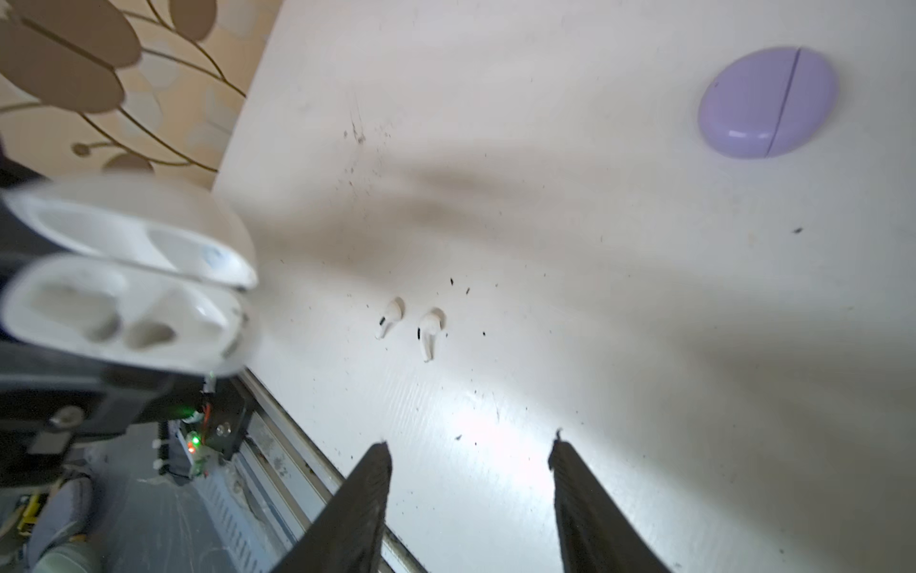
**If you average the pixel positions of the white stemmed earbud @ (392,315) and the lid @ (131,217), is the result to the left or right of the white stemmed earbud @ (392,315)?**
Left

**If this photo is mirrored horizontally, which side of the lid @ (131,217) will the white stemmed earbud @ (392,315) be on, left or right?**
Left

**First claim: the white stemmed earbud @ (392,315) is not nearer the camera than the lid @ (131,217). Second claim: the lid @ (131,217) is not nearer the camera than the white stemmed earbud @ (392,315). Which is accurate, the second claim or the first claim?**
The first claim

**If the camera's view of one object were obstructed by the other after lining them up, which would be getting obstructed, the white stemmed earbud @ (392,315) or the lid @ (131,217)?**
The white stemmed earbud

